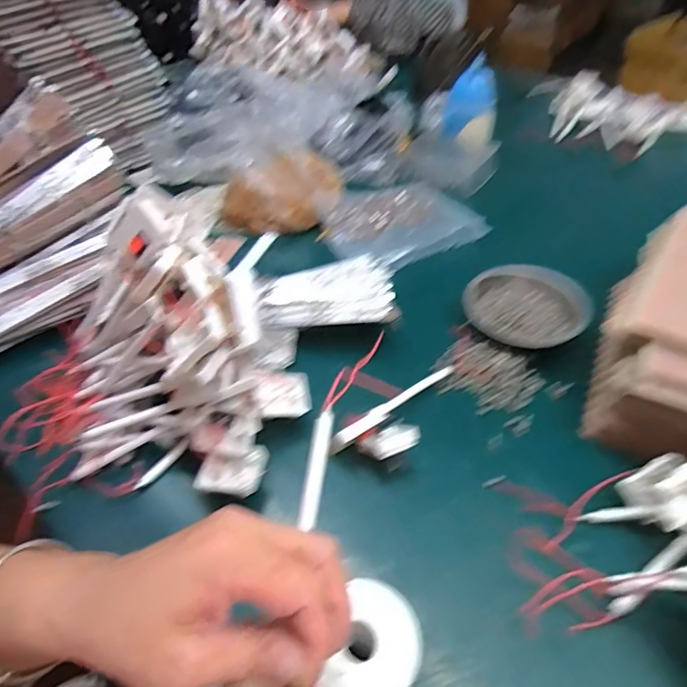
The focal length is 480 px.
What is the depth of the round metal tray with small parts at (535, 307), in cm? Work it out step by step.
Edges: (462, 307), (594, 307)
Physical size ~ 15.1 cm
Size in the image = 594 - 462 = 132 px
Depth = focal length * physical size / size in the image = 480 * 15.1 / 132 = 54.9 cm
